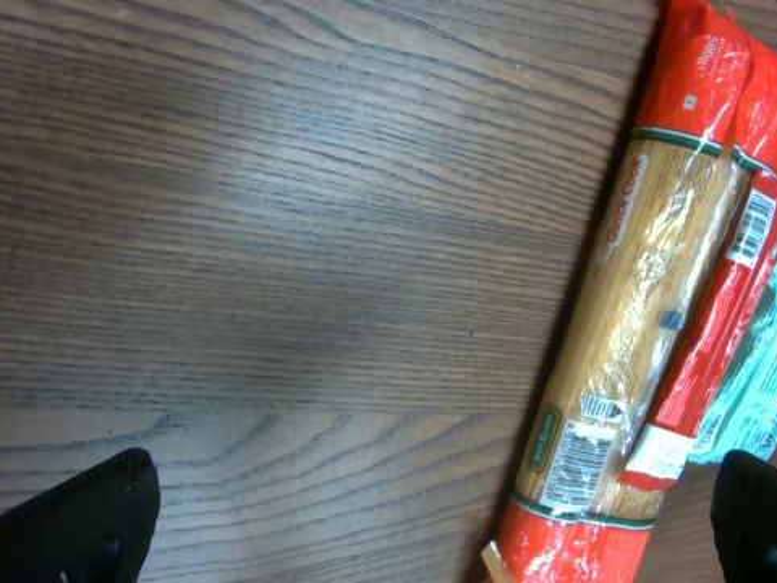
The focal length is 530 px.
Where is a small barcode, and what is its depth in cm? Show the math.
Position in the image: (755, 225)
Edges: (740, 263), (766, 197)
Span in pixels = sqrt((766 - 740)^2 + (263 - 197)^2) = 71 px
True span ≈ 3.2 cm
Depth = focal length * true span / span in pixels = 530 * 3.2 / 71 = 23.9 cm
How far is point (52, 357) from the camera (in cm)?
18.3
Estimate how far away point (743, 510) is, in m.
0.084
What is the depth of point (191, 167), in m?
0.186
